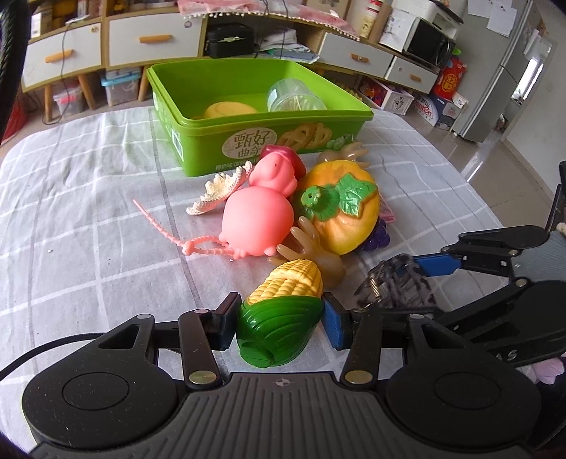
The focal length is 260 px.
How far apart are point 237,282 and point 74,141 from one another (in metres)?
0.28

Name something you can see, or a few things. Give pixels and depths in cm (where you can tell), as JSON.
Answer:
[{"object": "clear cup", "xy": [294, 99]}, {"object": "green bin", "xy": [255, 117], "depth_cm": 21.4}, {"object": "yellow toy", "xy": [226, 109], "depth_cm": 27.1}, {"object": "toy corn cob", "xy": [283, 307], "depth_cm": 11.8}]

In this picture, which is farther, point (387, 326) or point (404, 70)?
point (404, 70)

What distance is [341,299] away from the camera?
0.640 feet

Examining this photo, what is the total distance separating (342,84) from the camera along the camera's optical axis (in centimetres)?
139.0

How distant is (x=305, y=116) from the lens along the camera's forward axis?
0.24 meters

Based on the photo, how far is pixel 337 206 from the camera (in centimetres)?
19.4

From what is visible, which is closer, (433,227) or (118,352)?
(118,352)

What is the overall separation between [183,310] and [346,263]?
13.4 centimetres

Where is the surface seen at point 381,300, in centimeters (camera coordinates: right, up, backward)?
(6.1, -3.8, -15.3)

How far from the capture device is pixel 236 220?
0.591ft

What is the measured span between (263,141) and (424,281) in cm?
19.2

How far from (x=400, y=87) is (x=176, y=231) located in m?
1.69

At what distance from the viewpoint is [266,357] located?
0.367ft

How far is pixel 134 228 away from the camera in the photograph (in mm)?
193

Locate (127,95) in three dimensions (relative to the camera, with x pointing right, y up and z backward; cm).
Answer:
(-64.2, 59.8, -84.1)

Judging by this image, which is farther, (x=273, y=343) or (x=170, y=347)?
(x=273, y=343)

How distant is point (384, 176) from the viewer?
0.32 meters
